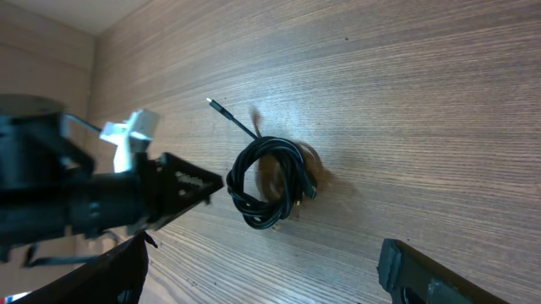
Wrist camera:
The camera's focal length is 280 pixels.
I'd like to know the distance between the spot at pixel (221,78) and the spot at pixel (499,41). Measure in centimetres. -> Around 36.6 centimetres
So is the spot at pixel (38,88) further from the camera than 43 centimetres, would you say? -> Yes
Which lies at the greater depth: the spot at pixel (444,68) or the spot at pixel (53,36)? -> The spot at pixel (53,36)
Compute the depth of the spot at pixel (520,135) in camera coordinates. Measure in centimetres. -> Around 22.6 centimetres
Guess how far the spot at pixel (50,46) is from the lens. Measure in centimetres. -> Around 79.0 centimetres
